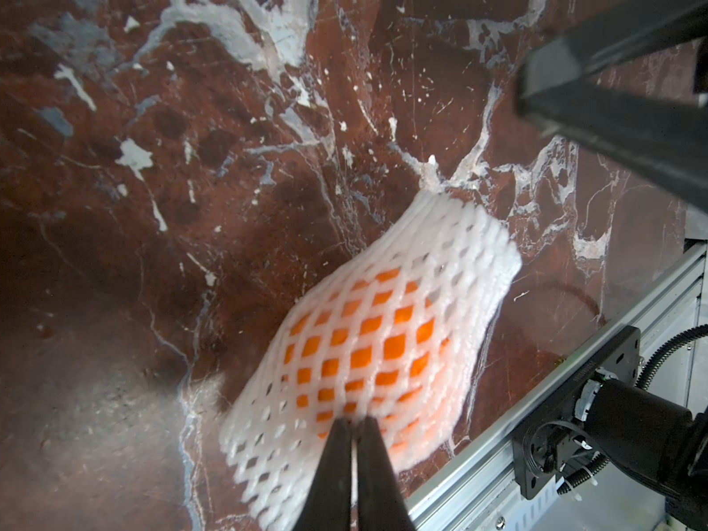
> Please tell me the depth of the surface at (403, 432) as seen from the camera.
9.4 centimetres.
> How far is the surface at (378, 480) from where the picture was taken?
6.8 centimetres.
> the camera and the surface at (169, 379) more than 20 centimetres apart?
No.
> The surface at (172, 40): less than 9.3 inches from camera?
Yes.
